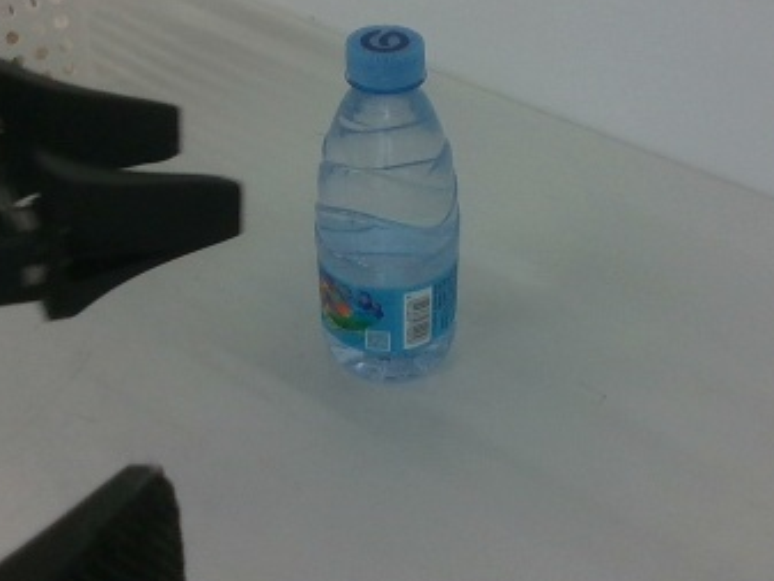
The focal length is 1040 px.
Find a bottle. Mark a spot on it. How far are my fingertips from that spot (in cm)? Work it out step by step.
Where the fingertips would meet: pixel (498, 532), depth ≈ 11.9 cm
Bottle: pixel (387, 210), depth ≈ 43.1 cm
Ahead = object depth - fingertip depth = 43.1 - 11.9 = 31.2 cm
Right of the fingertips ≈ -2.9 cm
Down from the fingertips ≈ -5.0 cm
Total distance = √(ahead² + right² + down²) = √(31.2² + (-2.9)² + (-5.0)²) = 31.7 cm
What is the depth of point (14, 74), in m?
0.396
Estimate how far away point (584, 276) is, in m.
0.567
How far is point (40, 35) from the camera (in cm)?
61.8
